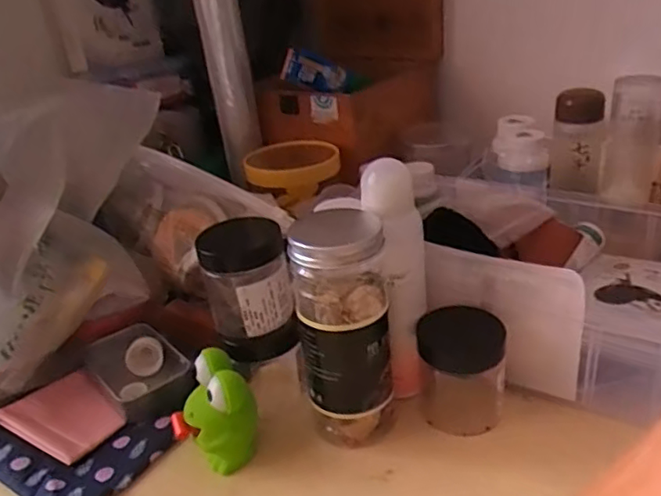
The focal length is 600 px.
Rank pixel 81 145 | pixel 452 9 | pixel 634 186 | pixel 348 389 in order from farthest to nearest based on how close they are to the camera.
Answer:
pixel 452 9, pixel 634 186, pixel 81 145, pixel 348 389

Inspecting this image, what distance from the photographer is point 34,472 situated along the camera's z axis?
1.313ft

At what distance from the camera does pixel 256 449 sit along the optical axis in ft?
1.367

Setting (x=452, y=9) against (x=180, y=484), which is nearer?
(x=180, y=484)

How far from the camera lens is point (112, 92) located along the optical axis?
1.575 feet

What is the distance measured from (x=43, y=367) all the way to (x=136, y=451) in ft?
0.381

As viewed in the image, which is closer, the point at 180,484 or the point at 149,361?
the point at 180,484

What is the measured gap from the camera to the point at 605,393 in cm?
40.7

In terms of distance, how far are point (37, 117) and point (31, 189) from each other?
0.180 ft

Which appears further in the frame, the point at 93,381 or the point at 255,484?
the point at 93,381

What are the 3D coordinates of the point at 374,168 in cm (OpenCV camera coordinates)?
(2.8, -5.1, 38.7)

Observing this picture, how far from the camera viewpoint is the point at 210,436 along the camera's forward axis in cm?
37.9

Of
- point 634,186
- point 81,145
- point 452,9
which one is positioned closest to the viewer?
point 81,145

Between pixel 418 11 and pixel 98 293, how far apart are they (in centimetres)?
56.0

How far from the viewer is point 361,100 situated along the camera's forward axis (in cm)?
67.1

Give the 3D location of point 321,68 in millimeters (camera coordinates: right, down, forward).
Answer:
(-9, -197, 665)

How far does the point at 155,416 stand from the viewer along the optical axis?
442 millimetres

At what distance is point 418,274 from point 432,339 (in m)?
0.045

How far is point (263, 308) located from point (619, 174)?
0.370m

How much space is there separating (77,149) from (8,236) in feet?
0.315

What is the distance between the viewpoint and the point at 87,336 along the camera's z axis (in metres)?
0.500

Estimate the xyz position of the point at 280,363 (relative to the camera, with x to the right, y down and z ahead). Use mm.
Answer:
(-39, 89, 466)

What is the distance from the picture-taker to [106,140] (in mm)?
503
